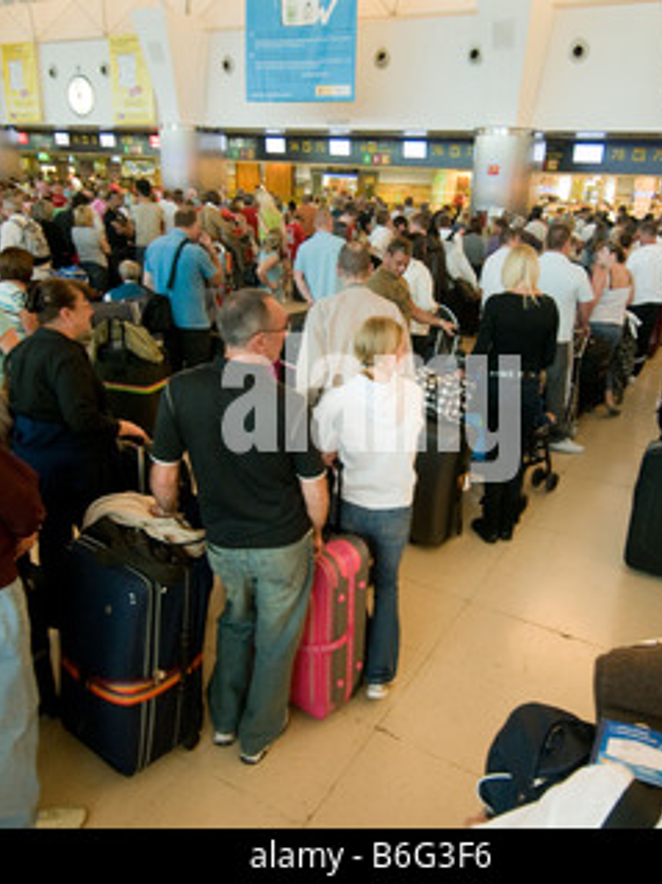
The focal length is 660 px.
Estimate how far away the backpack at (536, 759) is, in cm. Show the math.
Edges: (480, 801), (593, 723)
Physical size ≈ 30.9 cm
Size in the image = √((593 - 480)² + (801 - 723)²) = 137 px
Distance = focal length × physical size / size in the image = 660 × 30.9 / 137 = 148.9 cm
